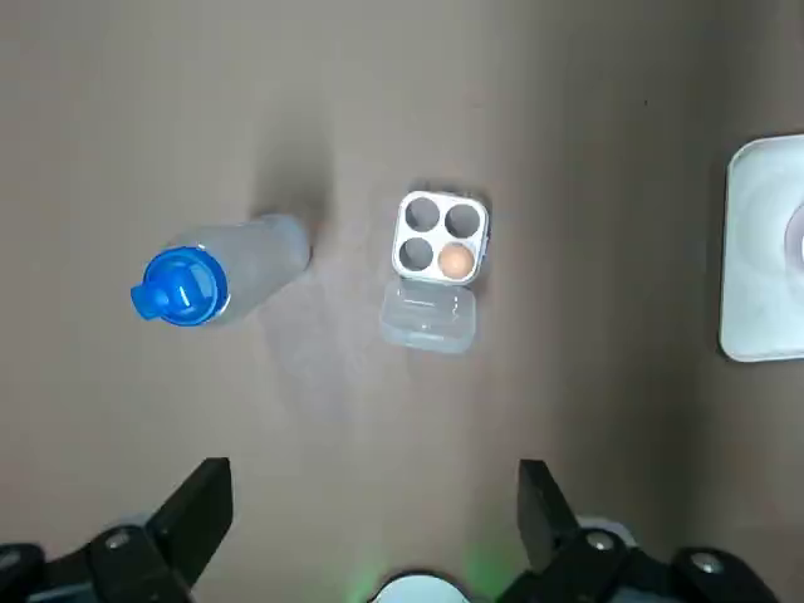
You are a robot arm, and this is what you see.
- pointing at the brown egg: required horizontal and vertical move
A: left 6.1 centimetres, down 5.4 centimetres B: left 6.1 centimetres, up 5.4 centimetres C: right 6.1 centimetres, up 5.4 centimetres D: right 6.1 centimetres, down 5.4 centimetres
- C
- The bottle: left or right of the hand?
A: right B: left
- B
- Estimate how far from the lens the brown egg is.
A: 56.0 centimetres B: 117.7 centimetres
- A
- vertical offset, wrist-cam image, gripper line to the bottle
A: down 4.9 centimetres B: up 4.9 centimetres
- B
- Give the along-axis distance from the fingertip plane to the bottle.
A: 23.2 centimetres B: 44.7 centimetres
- A
